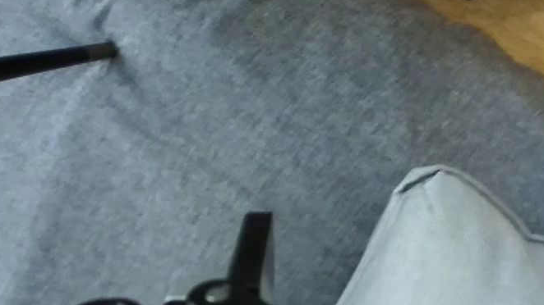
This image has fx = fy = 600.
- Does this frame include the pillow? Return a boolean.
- True
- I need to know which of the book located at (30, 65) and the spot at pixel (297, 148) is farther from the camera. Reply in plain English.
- I can't tell, because I don't see any book.
